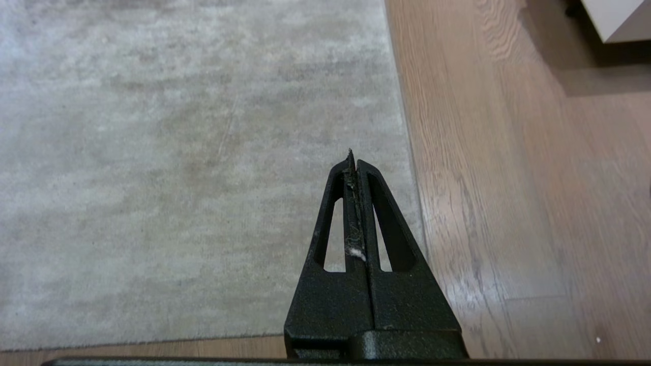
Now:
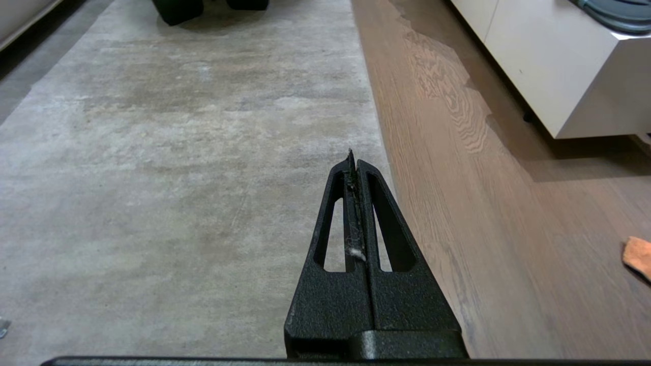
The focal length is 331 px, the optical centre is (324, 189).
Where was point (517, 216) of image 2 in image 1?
[541, 139]
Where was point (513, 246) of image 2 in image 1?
[533, 174]
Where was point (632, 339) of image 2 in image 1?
[644, 273]
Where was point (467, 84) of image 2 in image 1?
out of view
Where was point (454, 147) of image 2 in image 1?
[476, 52]
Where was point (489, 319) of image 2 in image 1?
[497, 254]
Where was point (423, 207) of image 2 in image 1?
[435, 128]
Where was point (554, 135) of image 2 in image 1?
[604, 38]
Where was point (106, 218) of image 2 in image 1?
[77, 146]
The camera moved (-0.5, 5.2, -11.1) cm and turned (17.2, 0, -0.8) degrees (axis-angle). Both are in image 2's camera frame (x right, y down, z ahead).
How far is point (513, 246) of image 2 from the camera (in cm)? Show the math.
Same point in image 1: (533, 174)
Lens distortion: small
With the camera's turn undone = (533, 174) rotated by (-17.2, 0, 0.8) degrees = (540, 278)
Shift in y = 278 − 246 = 32 px
Pixels from centre = 278 − 189 = 89 px
Depth = (focal length × move down − pixels from centre × move ahead) / shift = (331 × 5.2 − 89 × (-11.1)) / 32 = (1721.2 − (-987.9)) / 32 = 2709.1 / 32 = 84.7 cm
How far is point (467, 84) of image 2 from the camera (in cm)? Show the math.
Same point in image 1: out of view, so can't triangulate
Depth ≈ 134.4 cm
